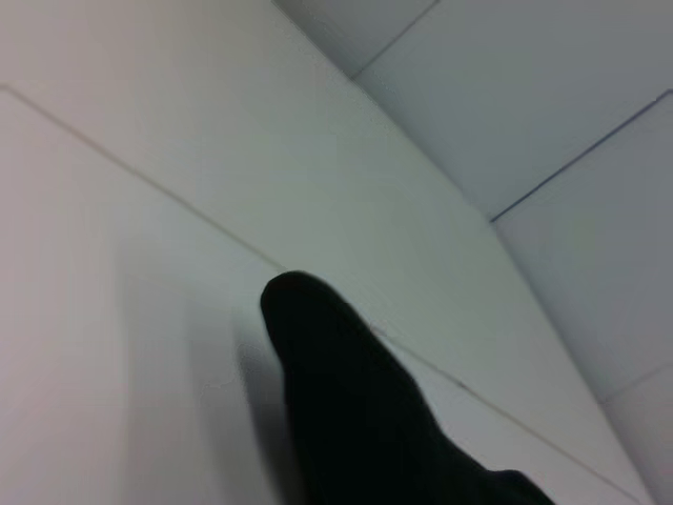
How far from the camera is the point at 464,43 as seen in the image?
3.083 feet

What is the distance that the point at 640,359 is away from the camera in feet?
2.706

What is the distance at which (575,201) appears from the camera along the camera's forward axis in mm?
978

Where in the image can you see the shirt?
[358,422]

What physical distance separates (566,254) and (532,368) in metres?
0.324

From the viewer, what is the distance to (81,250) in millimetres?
240

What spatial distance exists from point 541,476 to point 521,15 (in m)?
0.676

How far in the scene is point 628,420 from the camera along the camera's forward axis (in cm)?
80.6

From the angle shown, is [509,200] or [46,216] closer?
[46,216]

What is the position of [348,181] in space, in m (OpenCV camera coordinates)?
(0.018, -0.068, 0.586)

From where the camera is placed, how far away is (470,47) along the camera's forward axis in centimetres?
94.2

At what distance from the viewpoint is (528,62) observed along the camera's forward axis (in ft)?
3.118

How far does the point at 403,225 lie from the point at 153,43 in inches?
12.09

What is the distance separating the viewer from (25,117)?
0.265 meters

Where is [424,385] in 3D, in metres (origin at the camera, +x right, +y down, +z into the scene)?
(0.062, 0.085, 0.421)

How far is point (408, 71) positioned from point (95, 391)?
842 mm

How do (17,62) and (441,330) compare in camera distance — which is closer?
(17,62)
